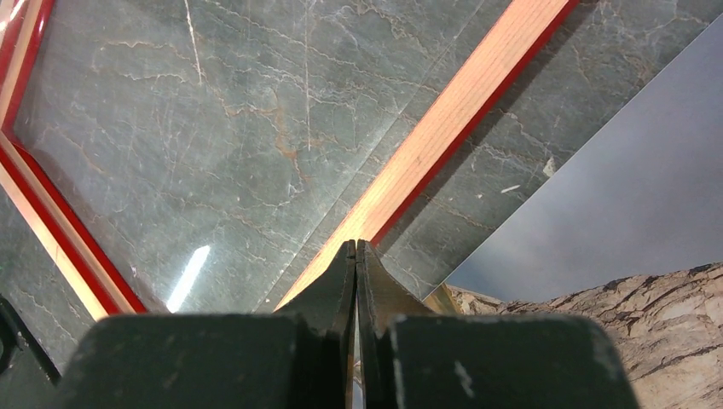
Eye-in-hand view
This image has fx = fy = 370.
Q1. depth check: the surface at (449, 141) vs the surface at (83, 136), which is farther
A1. the surface at (83, 136)

Q2. Tell me the distance between the surface at (199, 206) and the surface at (602, 265). (in millimeters)
A2. 219 mm

Q3. Looking at this photo, is the surface at (199, 206) farther from the camera than the surface at (686, 113)? True or false?
A3. true

